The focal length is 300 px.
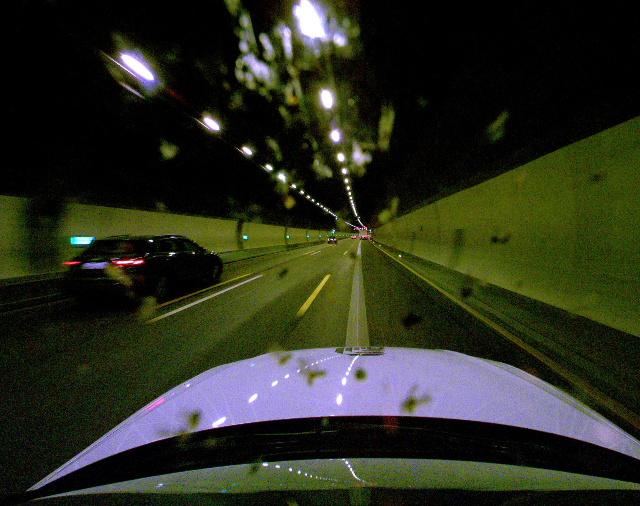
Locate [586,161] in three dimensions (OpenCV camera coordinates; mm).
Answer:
(4562, -1531, 4547)

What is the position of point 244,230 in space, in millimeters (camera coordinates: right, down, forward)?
(-8177, -2563, 34700)

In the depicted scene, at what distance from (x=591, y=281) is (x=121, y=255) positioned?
8.69 metres

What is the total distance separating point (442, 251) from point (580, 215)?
8642mm

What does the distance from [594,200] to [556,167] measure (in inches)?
42.9

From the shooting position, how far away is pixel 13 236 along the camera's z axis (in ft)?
41.6

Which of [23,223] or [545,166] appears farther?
[23,223]

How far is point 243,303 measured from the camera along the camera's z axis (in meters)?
7.11

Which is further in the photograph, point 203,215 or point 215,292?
point 203,215

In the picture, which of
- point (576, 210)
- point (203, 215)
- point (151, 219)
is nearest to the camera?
point (576, 210)

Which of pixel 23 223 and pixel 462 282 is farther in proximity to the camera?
pixel 23 223

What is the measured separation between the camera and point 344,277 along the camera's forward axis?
10904 millimetres

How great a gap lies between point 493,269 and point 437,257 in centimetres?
605

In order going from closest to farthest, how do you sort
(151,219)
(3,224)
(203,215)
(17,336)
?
(17,336) < (3,224) < (151,219) < (203,215)

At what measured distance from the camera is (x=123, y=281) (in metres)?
6.50

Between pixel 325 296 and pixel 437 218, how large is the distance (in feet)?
30.6

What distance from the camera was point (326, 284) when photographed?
9.50 meters

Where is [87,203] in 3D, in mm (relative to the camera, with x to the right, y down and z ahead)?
(-10644, -2320, 15303)

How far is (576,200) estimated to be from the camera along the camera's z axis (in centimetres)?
492

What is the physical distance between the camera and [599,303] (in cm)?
429

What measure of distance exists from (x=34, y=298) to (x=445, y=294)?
7919 millimetres

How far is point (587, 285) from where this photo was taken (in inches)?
182

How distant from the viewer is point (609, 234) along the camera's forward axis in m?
4.27
